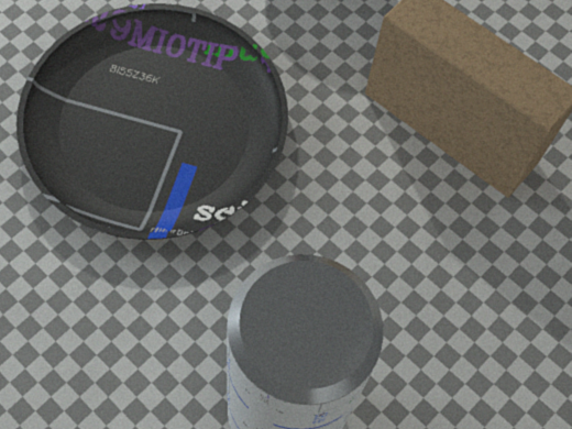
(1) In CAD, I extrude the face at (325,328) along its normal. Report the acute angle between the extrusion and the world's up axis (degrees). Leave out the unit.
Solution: 0
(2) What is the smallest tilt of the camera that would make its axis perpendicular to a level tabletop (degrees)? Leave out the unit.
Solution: 25
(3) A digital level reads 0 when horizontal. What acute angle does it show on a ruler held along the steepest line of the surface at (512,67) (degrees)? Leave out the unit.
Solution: 0
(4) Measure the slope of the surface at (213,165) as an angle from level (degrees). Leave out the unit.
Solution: 0
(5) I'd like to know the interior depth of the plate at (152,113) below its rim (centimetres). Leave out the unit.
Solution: 1.2
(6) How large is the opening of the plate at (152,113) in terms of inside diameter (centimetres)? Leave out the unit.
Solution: 13.6
